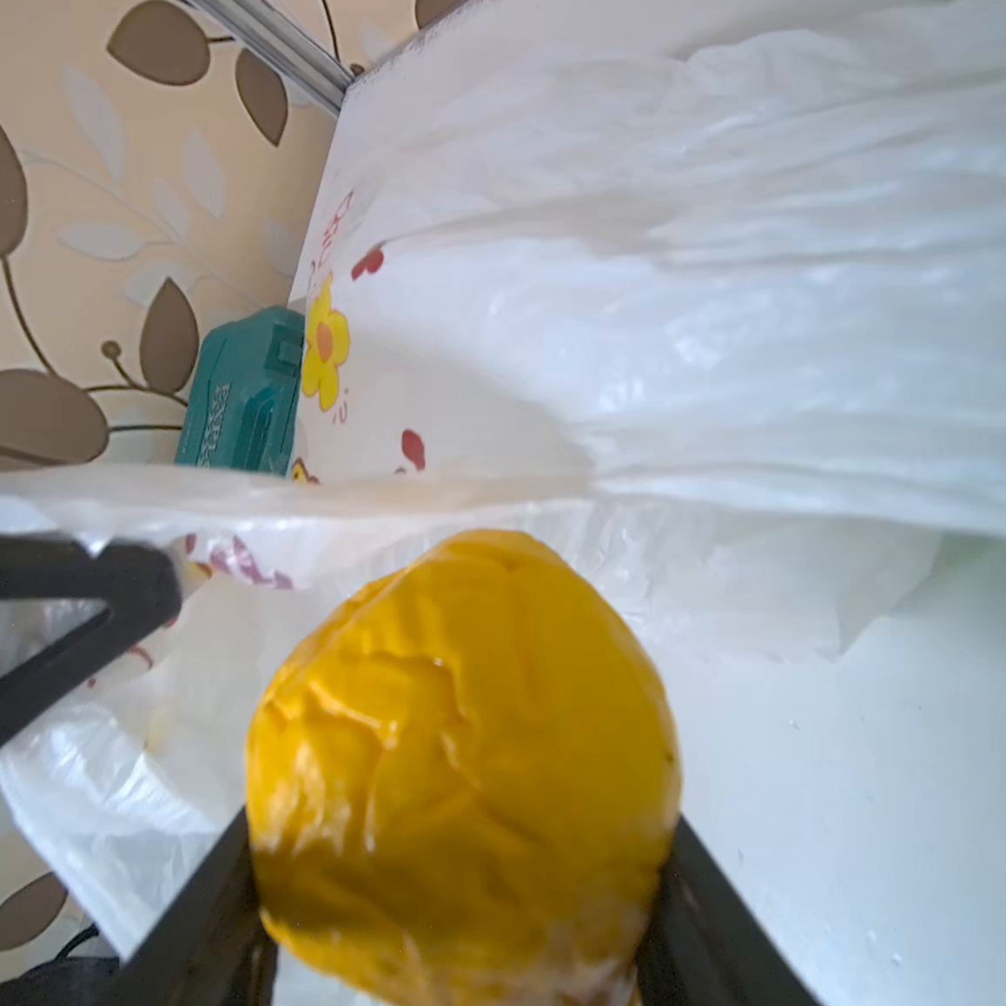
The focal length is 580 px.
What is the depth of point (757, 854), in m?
0.204
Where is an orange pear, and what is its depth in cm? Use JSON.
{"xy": [465, 758], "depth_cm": 6.7}
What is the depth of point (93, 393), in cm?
59.5
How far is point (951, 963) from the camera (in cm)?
16.5
